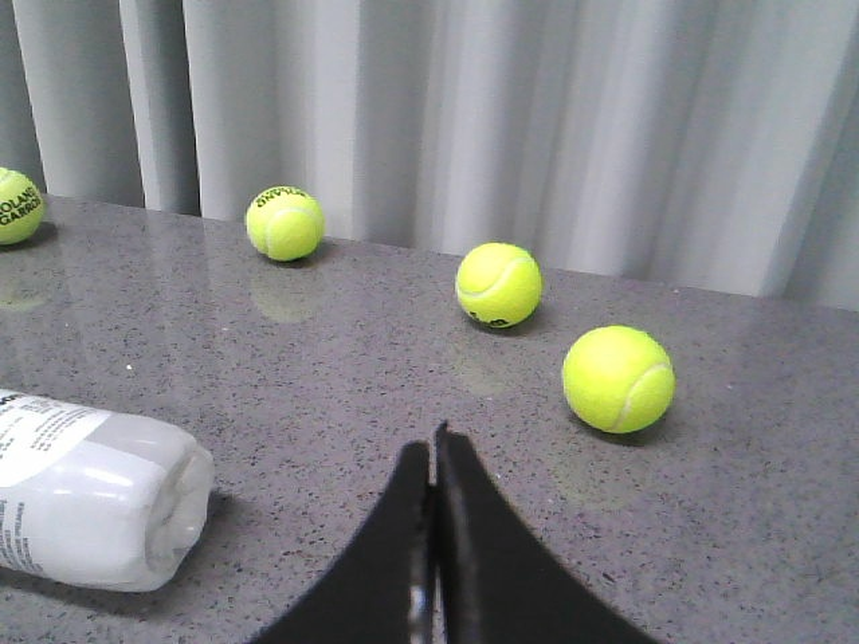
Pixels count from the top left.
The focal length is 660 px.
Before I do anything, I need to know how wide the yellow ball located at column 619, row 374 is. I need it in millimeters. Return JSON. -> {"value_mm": 65}
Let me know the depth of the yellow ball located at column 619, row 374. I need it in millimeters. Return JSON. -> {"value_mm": 390}
